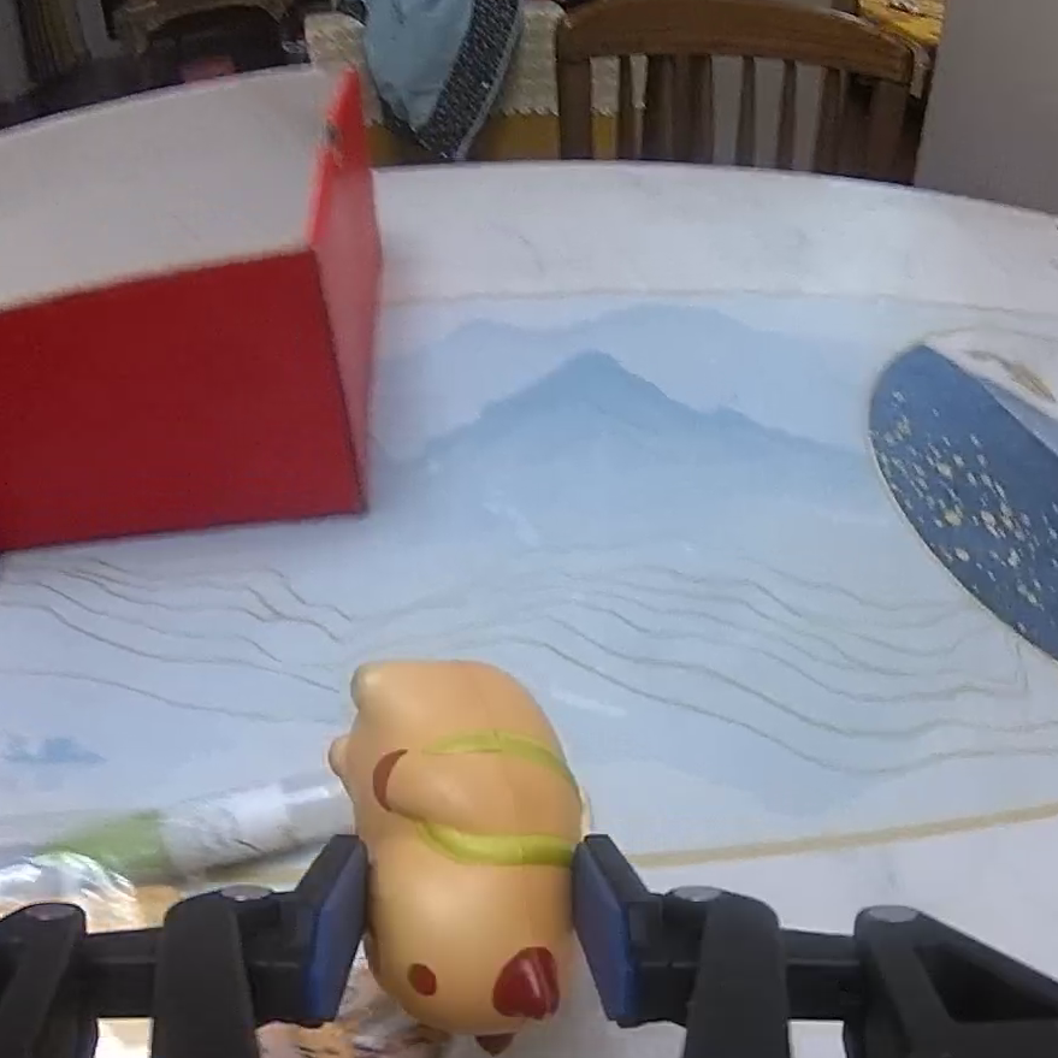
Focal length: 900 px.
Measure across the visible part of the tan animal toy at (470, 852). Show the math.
True span ≈ 6.4 cm
Opposite edges: (432, 661), (509, 1041)
Span in pixels = sqrt((509 - 432)^2 + (1041 - 661)^2) = 388 px
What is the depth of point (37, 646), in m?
0.28
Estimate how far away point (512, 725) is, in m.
0.14
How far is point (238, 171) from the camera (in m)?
0.39
